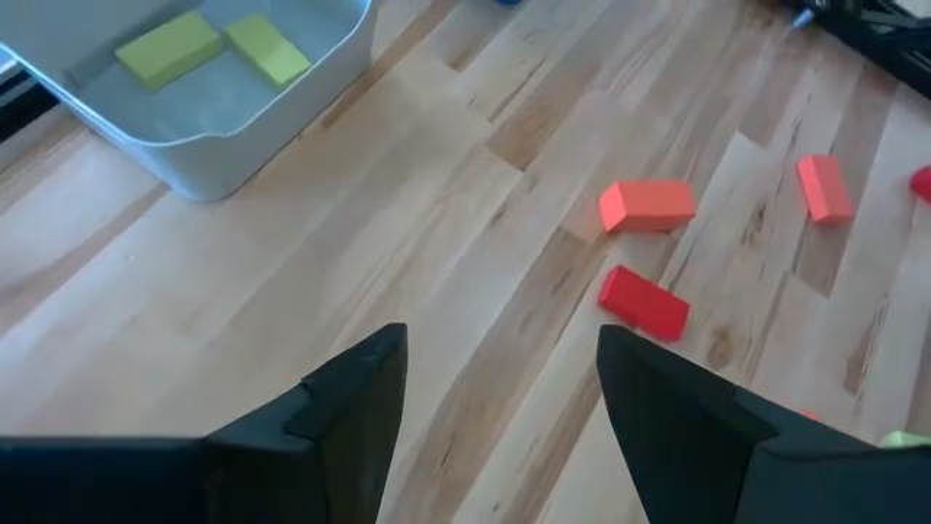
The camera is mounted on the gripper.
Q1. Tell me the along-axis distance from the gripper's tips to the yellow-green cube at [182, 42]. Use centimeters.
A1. 25.4

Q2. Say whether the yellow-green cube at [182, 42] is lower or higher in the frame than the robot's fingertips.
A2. Higher.

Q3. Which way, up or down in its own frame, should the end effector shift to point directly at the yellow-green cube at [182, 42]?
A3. up

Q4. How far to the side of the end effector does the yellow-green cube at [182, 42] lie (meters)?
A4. left 0.207

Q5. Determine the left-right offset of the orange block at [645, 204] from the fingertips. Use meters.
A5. right 0.117

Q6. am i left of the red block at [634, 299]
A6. Yep.

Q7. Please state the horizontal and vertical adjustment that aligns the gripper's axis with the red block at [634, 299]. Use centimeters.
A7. right 10.6, then down 7.9

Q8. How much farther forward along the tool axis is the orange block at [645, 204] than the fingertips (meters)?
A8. 0.240

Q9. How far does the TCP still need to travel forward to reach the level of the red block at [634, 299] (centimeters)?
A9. 20.8

